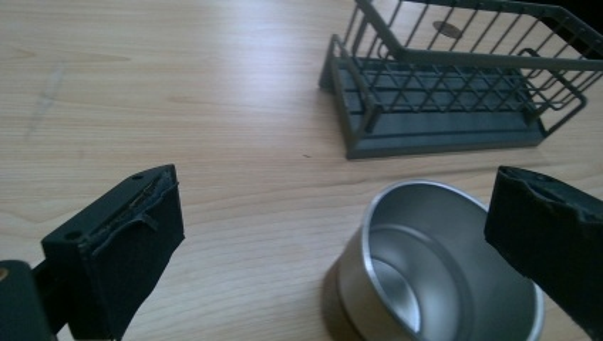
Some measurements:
Where in the image do you see the cup, and how far from the camera (in cm)? Answer: <427, 277>, 18.7 cm
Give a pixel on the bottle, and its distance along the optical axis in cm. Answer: Not in this picture
